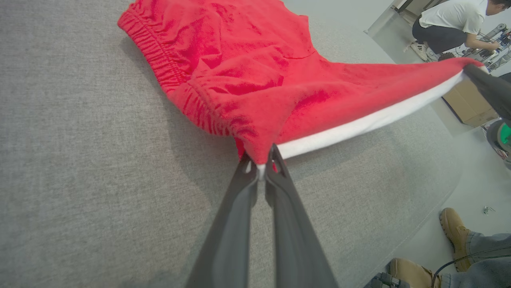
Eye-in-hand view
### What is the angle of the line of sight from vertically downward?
35°

